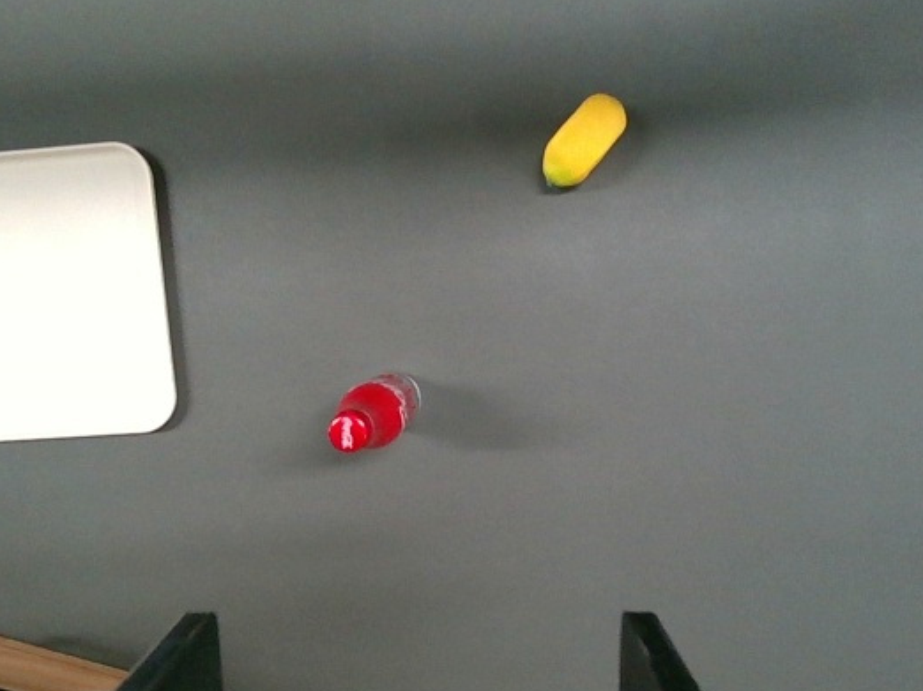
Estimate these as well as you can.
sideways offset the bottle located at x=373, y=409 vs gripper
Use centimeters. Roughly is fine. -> Just about 5 cm left.
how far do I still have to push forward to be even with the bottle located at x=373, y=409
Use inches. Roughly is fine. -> Close to 13 in.
